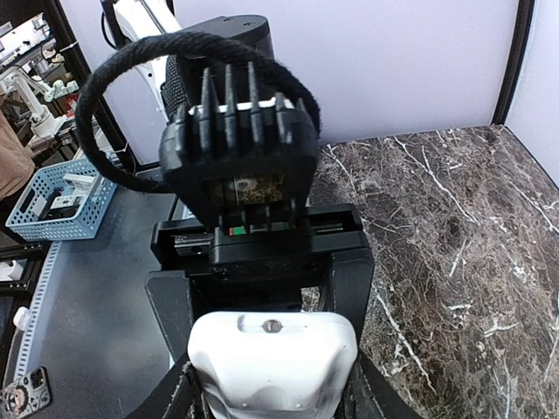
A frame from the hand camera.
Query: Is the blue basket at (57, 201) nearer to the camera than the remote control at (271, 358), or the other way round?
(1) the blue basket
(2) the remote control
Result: 2
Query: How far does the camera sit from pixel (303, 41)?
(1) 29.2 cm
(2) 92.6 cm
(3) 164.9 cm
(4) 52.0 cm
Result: 4
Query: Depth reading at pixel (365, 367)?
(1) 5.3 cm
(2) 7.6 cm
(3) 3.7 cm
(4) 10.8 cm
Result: 2
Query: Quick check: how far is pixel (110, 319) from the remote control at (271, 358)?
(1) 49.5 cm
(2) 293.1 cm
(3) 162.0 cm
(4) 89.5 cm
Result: 1
